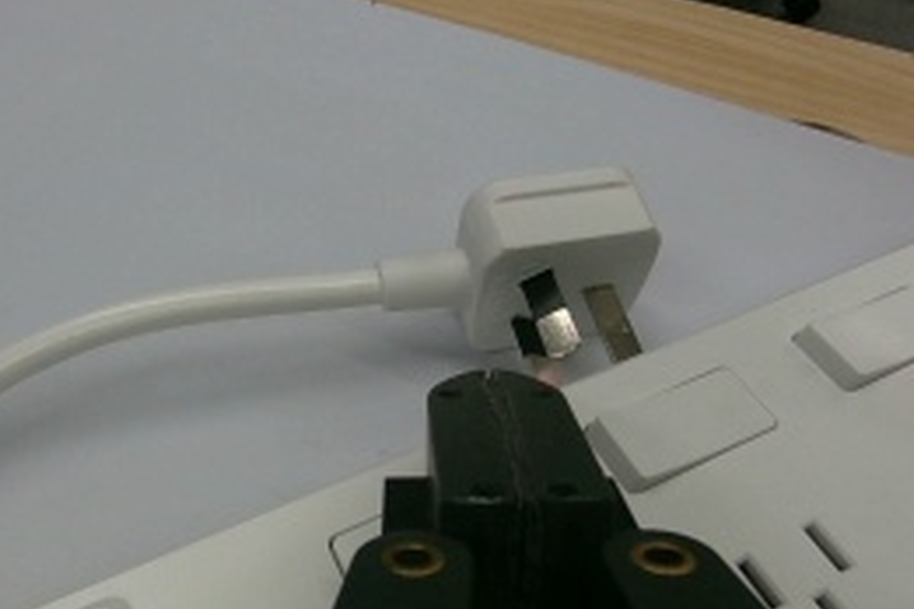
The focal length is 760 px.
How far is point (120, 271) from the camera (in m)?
0.181
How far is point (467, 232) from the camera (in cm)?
14.6
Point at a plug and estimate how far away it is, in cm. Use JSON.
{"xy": [551, 264], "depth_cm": 14.1}
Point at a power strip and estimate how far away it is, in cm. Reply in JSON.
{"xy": [894, 435], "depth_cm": 12.2}
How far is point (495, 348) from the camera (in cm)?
16.3
